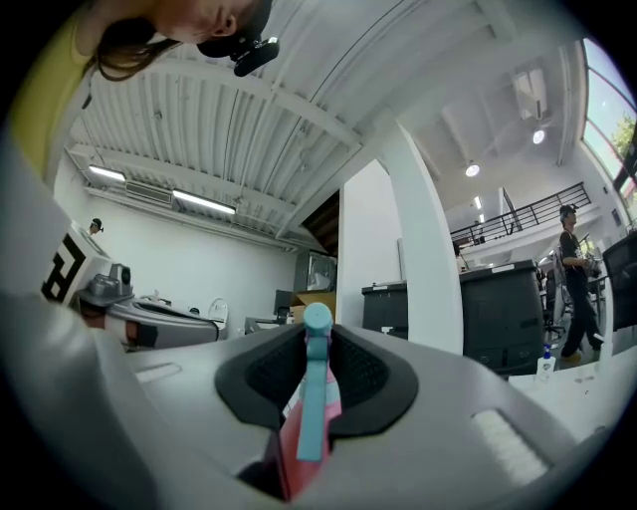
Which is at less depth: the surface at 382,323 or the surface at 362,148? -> The surface at 382,323.
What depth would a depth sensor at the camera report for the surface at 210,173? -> 1.94 metres.
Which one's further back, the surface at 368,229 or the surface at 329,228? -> The surface at 329,228.
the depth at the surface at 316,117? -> 1.12 metres.
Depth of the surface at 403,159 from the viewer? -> 0.83 metres.
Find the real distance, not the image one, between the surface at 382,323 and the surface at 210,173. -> 3.02 metres.
